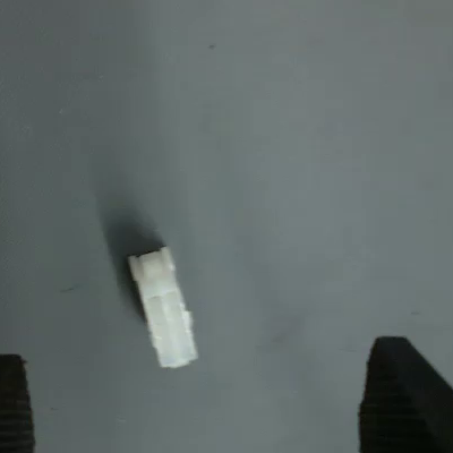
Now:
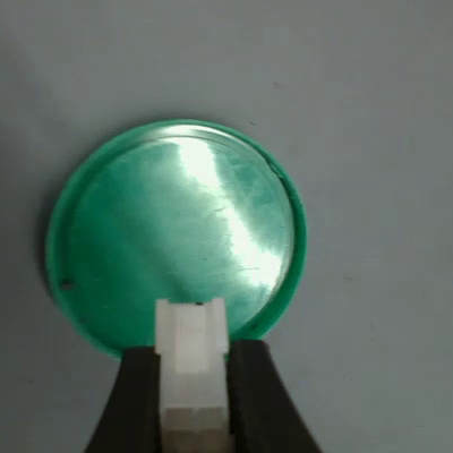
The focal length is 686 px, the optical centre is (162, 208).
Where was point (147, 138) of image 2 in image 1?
out of view
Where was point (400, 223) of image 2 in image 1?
out of view
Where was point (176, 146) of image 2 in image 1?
out of view
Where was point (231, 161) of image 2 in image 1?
out of view
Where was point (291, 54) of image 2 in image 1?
out of view
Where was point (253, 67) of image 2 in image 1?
out of view
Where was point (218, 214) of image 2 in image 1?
out of view
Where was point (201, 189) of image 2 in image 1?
out of view
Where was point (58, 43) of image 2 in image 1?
out of view
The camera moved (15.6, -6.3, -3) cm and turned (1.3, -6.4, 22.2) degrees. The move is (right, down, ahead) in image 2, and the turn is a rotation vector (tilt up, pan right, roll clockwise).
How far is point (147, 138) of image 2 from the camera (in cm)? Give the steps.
In image 1: out of view, so can't triangulate
Estimated depth ≈ 21.7 cm
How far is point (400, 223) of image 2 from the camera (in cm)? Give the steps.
In image 1: out of view, so can't triangulate
Estimated depth ≈ 24.1 cm
